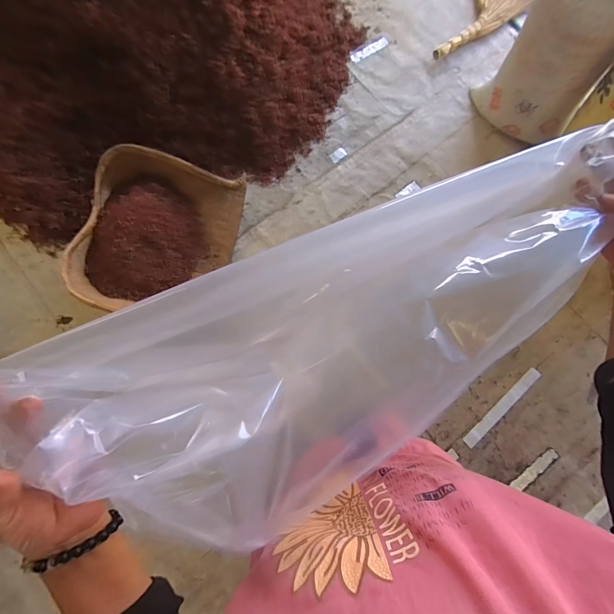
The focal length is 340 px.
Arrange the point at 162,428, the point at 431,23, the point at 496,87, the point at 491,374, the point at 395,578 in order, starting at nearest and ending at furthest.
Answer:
1. the point at 395,578
2. the point at 162,428
3. the point at 491,374
4. the point at 496,87
5. the point at 431,23

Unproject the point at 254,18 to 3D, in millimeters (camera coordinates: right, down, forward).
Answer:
(-191, -1146, 1492)

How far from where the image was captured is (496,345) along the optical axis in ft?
1.043

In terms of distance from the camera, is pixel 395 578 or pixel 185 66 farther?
pixel 185 66

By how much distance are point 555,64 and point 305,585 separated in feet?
5.616

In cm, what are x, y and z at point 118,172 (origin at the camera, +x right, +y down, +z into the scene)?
(-73.3, -51.7, 148.7)

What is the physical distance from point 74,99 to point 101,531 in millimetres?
1718

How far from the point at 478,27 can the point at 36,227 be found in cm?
227.5

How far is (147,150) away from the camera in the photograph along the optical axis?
1.462 meters

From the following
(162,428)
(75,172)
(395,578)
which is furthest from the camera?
(75,172)

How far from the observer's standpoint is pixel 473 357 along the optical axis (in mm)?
316

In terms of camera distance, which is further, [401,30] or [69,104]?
[401,30]

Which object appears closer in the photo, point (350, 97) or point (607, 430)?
point (607, 430)

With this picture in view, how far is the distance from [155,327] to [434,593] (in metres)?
0.290

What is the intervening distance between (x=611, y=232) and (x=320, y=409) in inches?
14.46

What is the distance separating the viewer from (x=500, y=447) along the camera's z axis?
1.232m

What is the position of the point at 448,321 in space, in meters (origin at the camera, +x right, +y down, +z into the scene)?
(0.144, 0.017, 0.321)

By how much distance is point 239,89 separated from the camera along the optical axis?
60.30 inches

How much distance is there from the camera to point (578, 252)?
1.034ft

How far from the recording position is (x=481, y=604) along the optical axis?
16.5 cm

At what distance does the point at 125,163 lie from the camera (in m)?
1.473

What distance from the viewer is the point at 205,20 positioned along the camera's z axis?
1438 millimetres

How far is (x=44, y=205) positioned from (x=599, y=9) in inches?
83.78
